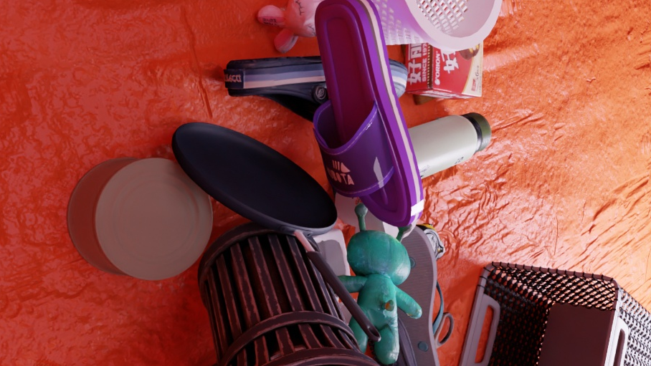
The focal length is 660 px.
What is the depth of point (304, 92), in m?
0.775
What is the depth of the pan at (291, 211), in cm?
67.6
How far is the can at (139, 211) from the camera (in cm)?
68.6
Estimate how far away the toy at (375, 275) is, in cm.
77.9
